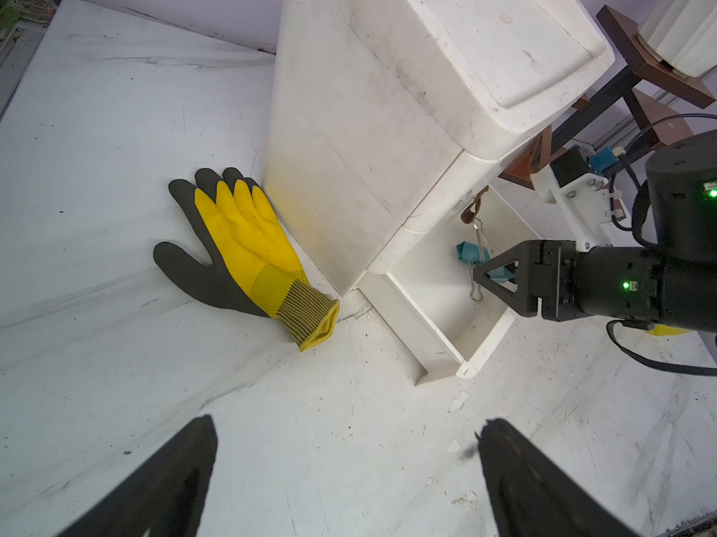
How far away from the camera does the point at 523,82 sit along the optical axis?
214mm

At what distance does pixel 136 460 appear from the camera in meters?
0.244

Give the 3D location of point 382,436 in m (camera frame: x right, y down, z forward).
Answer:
(0.024, 0.165, 0.319)

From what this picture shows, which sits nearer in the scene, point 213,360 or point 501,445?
point 501,445

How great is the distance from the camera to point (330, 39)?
204mm

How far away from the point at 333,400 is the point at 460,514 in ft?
0.558

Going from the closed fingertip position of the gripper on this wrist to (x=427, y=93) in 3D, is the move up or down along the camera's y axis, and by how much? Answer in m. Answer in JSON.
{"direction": "up", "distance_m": 0.145}

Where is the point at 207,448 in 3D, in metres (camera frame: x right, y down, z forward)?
(-0.046, 0.052, 0.092)

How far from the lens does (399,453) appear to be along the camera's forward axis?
31.7cm

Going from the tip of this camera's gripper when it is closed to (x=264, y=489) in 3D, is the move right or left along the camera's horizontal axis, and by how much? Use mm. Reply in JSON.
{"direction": "left", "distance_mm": 81}

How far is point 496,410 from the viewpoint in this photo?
14.93 inches

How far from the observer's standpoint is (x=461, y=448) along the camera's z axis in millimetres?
343

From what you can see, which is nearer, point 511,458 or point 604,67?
point 511,458

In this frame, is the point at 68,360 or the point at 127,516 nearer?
the point at 127,516

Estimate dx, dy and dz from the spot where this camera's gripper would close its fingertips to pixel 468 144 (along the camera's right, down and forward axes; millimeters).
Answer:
(65, -116, 78)

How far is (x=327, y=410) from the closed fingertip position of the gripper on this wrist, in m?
0.233

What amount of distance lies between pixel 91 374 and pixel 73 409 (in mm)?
26

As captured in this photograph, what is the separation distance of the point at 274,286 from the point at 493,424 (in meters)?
0.256

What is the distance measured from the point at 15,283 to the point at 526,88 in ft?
1.468

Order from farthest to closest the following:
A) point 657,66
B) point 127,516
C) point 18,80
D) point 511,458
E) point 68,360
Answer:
1. point 657,66
2. point 18,80
3. point 68,360
4. point 511,458
5. point 127,516

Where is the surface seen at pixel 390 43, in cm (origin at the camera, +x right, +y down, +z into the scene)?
(1.9, -12.5, 17.7)

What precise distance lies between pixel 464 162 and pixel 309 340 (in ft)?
0.680

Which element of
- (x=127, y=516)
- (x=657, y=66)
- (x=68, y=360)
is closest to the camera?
(x=127, y=516)

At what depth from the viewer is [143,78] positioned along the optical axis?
403mm

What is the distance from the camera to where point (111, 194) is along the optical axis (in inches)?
12.75

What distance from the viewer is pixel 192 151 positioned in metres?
0.382

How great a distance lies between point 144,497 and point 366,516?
0.282m
